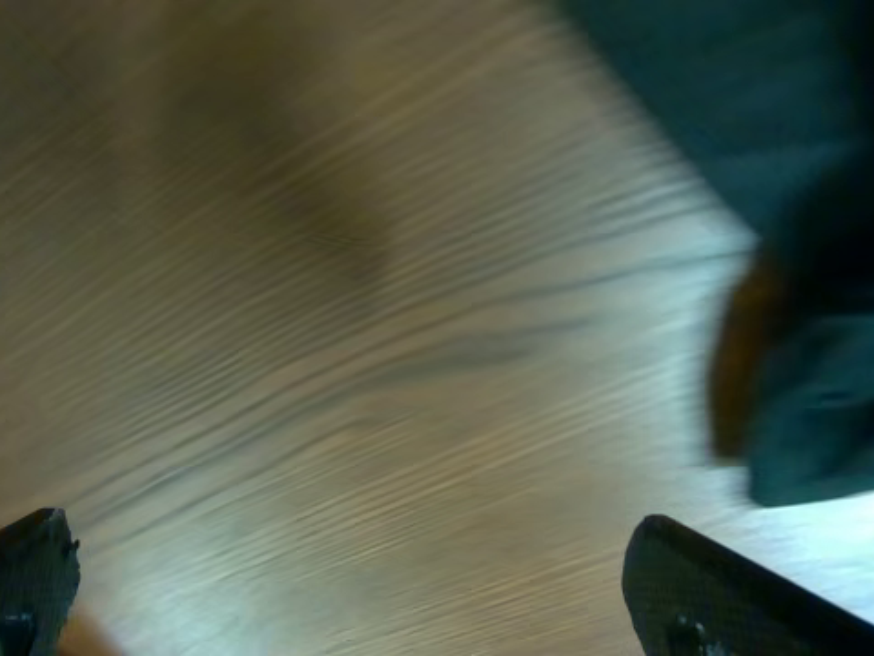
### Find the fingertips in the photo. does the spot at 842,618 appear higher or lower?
Lower

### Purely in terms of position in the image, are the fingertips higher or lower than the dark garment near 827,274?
Lower

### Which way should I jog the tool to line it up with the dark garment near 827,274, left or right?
Right

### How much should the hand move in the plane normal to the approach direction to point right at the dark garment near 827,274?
10.8 cm to the right, 2.7 cm up

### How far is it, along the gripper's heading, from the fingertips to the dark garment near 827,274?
Roughly 5.4 cm

